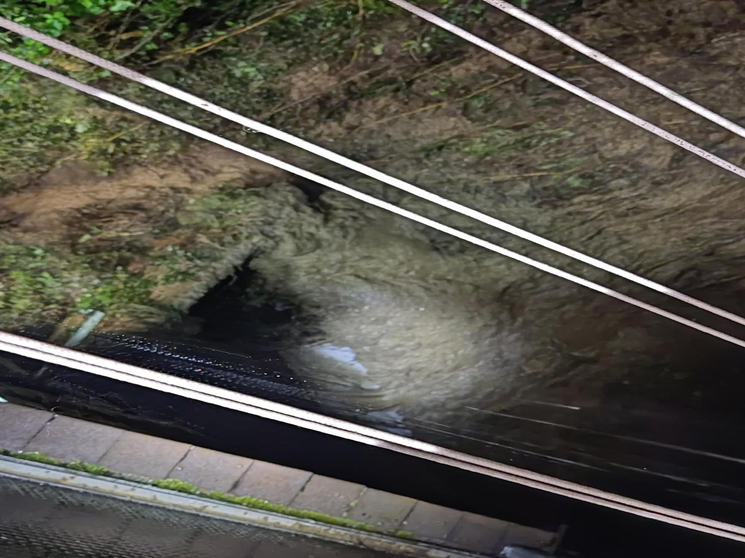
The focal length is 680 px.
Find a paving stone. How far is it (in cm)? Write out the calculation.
Pixel: (73, 439)
Opposite edges: (28, 442), (117, 439)
Span in the image = sqrt((117 - 28)^2 + (442 - 439)^2) = 89 px
True span: about 20.0 cm
Distance = focal length * true span / span in the image = 680 * 20.0 / 89 = 152.8 cm
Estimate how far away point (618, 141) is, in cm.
107.3
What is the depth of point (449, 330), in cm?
141.2
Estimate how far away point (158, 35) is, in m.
0.965
